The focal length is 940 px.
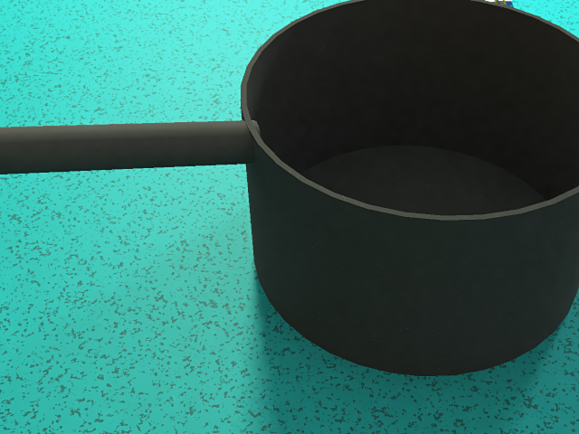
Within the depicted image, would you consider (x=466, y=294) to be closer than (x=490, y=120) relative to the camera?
Yes

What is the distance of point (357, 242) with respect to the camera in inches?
17.32

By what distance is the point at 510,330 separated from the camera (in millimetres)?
482

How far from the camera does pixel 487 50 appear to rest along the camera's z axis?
572mm

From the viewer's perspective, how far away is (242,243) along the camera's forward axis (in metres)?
0.571

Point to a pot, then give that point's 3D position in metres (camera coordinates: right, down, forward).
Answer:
(397, 145), at (0.073, -0.048, 0.633)

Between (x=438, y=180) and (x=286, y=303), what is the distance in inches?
6.02

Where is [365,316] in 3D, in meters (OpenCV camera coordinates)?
(0.038, 0.050, 0.473)

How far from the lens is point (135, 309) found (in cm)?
53.3

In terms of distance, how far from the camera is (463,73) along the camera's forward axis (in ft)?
1.932

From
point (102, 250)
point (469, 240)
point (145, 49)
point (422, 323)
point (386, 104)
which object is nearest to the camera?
point (469, 240)

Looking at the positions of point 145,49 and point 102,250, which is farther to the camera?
point 145,49

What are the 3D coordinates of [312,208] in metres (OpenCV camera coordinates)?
(0.011, -0.004, 0.443)

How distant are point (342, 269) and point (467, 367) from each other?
0.306ft

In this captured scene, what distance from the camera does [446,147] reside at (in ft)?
2.063

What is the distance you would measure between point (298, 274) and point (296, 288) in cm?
1.3

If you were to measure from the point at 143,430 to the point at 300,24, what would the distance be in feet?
0.795

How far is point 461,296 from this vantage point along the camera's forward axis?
0.452m
